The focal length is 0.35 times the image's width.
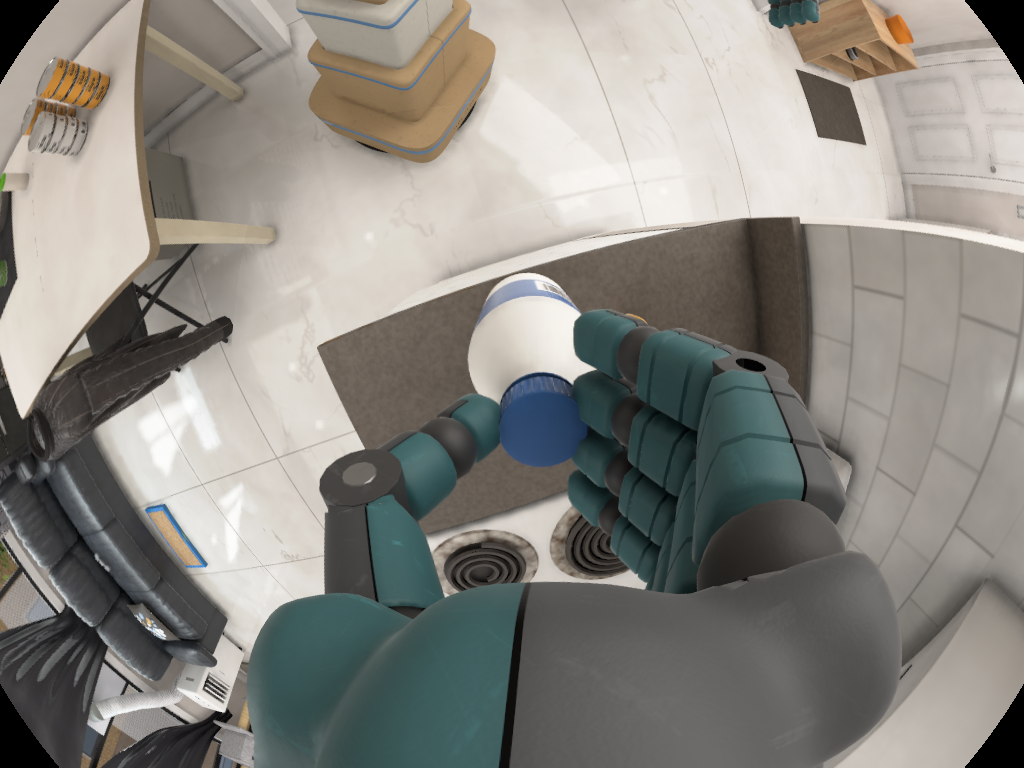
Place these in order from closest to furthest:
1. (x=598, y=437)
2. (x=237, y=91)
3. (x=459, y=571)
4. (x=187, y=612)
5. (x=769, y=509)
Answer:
(x=769, y=509) → (x=598, y=437) → (x=459, y=571) → (x=237, y=91) → (x=187, y=612)

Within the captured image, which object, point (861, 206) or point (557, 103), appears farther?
point (861, 206)

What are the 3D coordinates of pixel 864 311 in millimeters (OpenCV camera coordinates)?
(415, -85, 268)

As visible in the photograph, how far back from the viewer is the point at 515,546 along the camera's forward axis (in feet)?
1.703

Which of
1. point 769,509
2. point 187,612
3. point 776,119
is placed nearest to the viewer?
point 769,509

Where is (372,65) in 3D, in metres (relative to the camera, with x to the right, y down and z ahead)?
(-0.338, -0.771, 0.574)

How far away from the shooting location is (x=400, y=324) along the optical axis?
0.389 m

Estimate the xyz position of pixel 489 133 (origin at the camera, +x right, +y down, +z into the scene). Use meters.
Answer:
(-0.081, -0.906, 1.073)

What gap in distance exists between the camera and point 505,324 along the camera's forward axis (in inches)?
8.33

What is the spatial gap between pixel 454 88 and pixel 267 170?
0.777m

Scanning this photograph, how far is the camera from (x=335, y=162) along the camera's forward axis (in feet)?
3.351

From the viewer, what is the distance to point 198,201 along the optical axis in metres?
0.939

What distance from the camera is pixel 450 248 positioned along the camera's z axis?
3.945 feet

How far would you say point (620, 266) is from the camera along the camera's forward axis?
1.318 ft

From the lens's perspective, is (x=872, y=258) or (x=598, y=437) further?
(x=872, y=258)

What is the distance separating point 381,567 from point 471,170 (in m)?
1.319

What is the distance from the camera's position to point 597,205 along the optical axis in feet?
3.992

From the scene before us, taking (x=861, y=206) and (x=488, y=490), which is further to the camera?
(x=861, y=206)

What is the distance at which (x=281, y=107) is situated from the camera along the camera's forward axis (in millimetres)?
888

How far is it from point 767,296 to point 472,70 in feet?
3.538

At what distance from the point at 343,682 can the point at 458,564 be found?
552 millimetres

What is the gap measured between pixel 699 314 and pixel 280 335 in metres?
1.400
